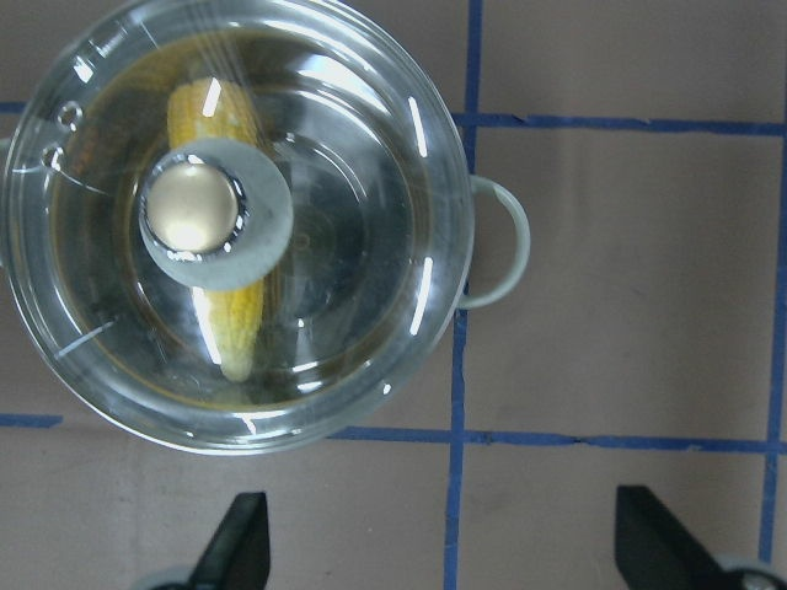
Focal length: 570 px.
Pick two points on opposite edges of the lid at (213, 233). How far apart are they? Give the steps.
Physical size ≈ 25.1 cm
Opposite edges: (48, 366), (420, 68)
Apparent size = √((420 - 48)² + (366 - 68)²) = 477 px
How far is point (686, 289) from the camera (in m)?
0.420
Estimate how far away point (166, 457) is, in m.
0.432
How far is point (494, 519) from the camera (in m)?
0.428
